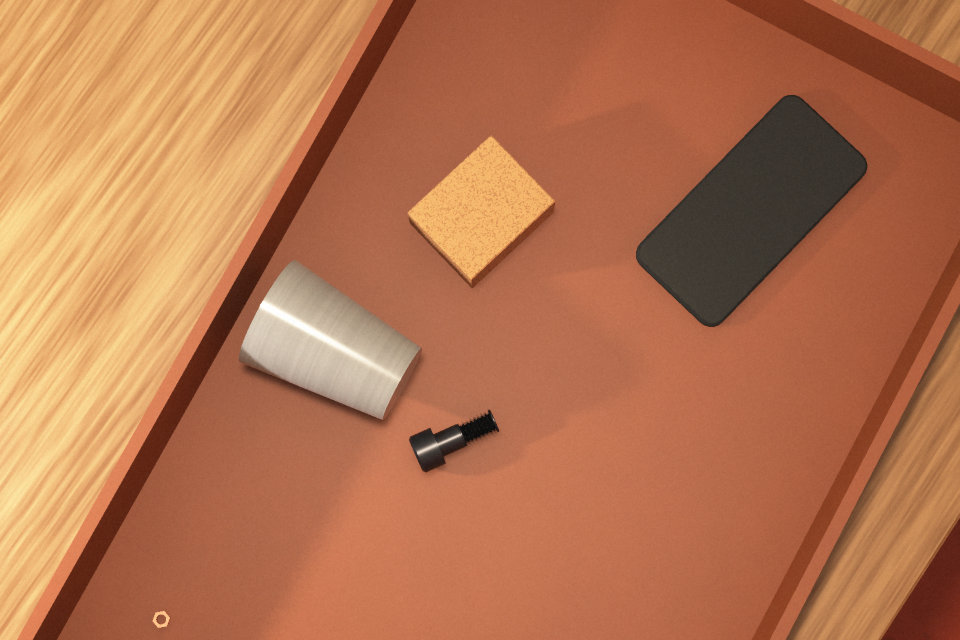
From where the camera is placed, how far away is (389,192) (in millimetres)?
1272

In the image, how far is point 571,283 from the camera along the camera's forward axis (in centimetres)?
126.3

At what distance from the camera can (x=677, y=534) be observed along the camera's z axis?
124.3cm

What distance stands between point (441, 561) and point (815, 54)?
408 millimetres

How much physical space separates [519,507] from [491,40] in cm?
30.4

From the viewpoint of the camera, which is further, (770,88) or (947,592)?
(947,592)

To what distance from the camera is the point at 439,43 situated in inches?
50.54

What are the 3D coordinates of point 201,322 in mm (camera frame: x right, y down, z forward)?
(-168, 2, 1189)

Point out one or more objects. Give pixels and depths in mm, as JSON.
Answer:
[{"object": "phone", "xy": [751, 210], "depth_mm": 1260}, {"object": "box", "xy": [481, 211], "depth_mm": 1228}]

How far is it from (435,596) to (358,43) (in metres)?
0.35

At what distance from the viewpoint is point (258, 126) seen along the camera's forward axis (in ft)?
4.20

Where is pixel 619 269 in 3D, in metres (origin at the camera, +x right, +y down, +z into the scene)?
(0.090, -0.032, 1.264)

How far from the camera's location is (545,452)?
1.25 meters

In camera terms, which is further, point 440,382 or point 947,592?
point 947,592

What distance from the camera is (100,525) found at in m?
1.18

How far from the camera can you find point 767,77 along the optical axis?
1.28m

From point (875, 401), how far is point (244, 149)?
1.434ft
